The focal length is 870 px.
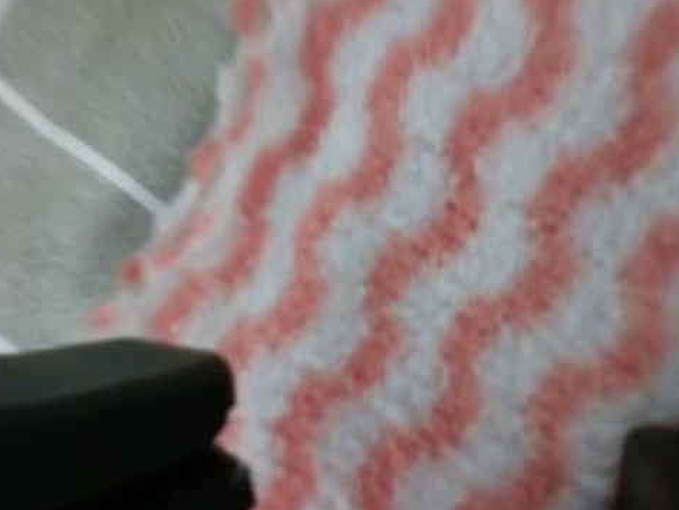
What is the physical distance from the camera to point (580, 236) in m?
0.12

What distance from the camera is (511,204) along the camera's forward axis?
12.0cm

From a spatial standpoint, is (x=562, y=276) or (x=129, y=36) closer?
(x=562, y=276)

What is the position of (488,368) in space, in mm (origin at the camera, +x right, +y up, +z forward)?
(21, -16, 124)

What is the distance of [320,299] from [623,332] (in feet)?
0.14

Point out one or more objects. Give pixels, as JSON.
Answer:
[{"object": "towel", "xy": [495, 227]}]

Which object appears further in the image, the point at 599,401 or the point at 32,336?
the point at 32,336

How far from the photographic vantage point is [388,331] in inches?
5.01

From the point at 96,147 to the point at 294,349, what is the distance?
2.09 inches

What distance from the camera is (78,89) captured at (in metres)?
0.15

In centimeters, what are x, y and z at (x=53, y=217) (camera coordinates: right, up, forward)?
(-5.1, 0.7, 15.8)

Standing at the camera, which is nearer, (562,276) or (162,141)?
(562,276)

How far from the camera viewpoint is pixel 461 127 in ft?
0.42

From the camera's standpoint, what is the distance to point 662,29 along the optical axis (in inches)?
4.70

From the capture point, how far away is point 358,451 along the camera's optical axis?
130 mm

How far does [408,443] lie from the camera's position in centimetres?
12.8

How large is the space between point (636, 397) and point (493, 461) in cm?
2.3

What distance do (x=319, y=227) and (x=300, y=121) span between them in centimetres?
1.7
